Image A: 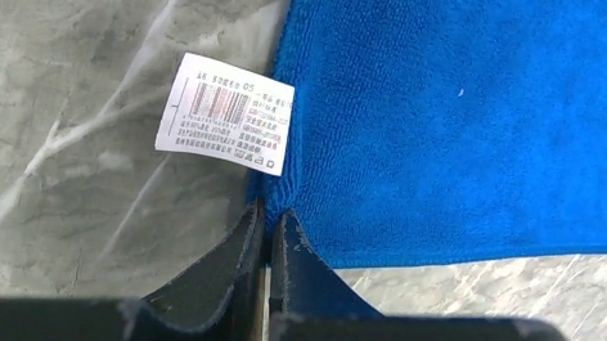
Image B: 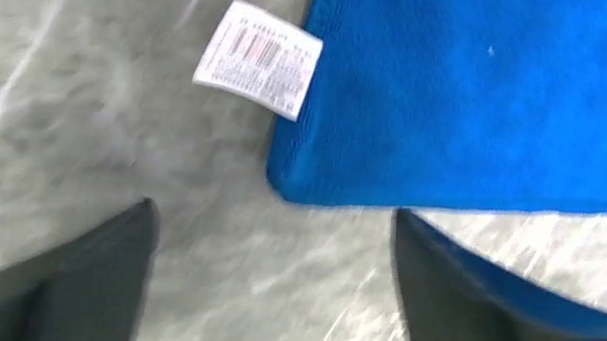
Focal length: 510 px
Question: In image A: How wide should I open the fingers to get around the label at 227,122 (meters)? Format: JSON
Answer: {"estimate_m": 0.034}

